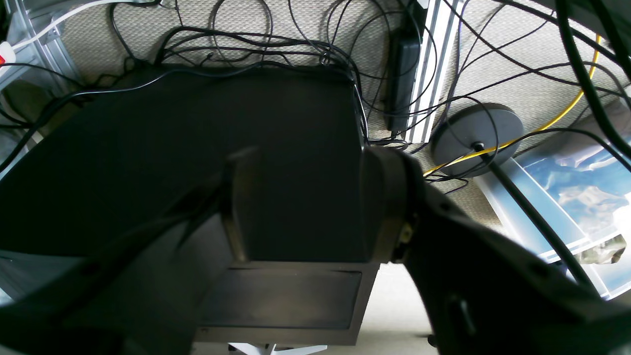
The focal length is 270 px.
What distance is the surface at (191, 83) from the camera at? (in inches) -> 21.0 in
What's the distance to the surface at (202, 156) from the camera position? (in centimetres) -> 35.6 cm
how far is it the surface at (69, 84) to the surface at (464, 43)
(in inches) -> 34.9 in
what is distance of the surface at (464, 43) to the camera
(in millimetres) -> 580 mm
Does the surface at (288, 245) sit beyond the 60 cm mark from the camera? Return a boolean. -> false
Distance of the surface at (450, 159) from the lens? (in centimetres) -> 74.0 cm
